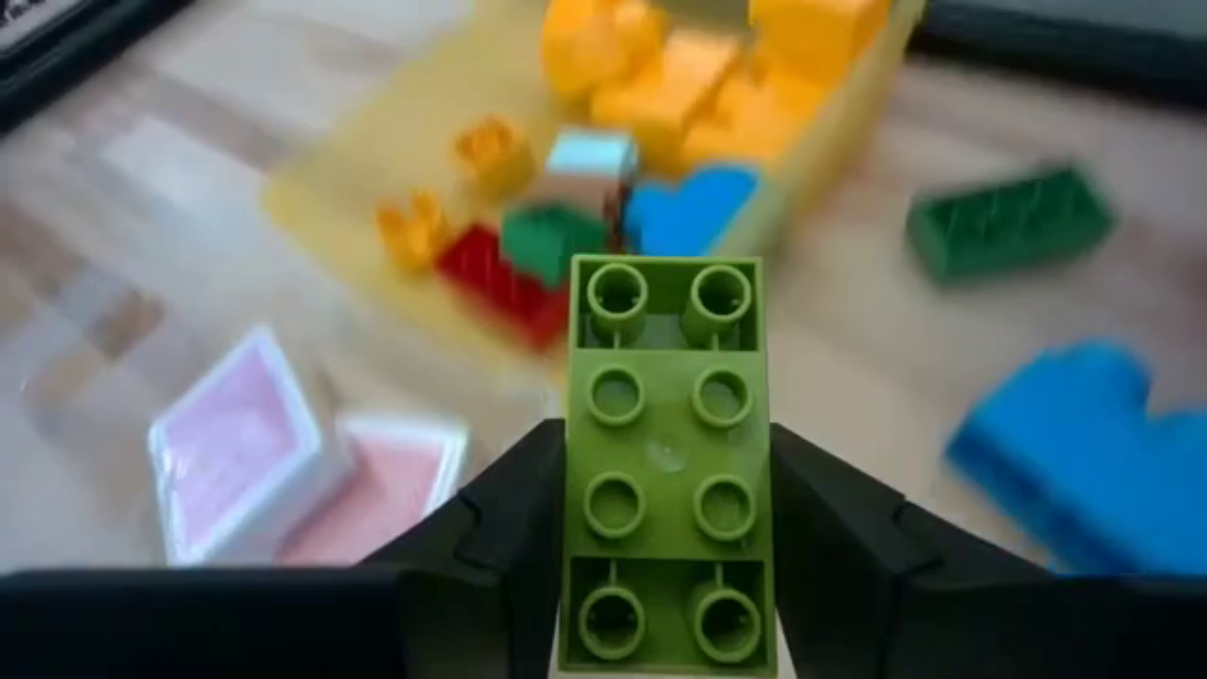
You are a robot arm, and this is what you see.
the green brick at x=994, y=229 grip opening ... 3.4 centimeters.
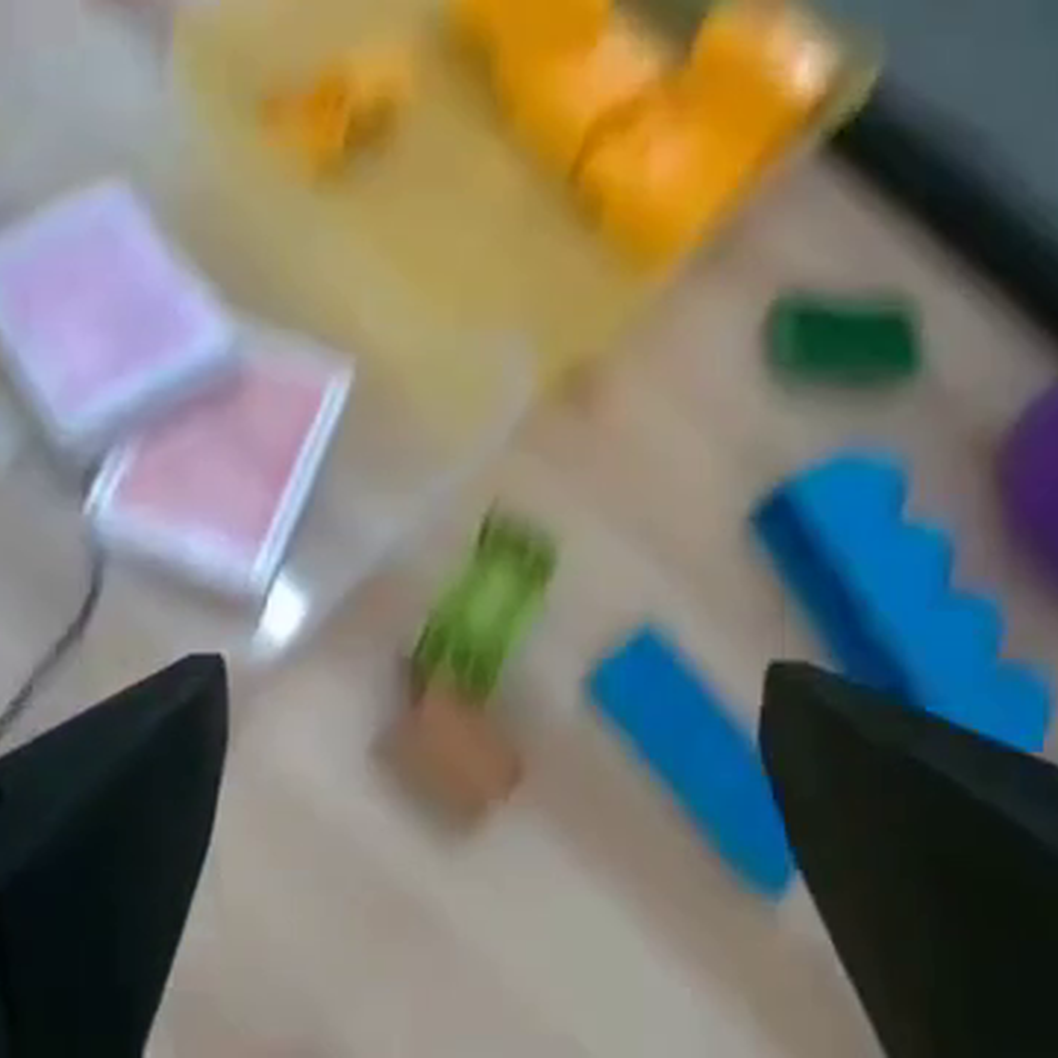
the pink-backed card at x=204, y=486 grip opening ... 5.6 centimeters.
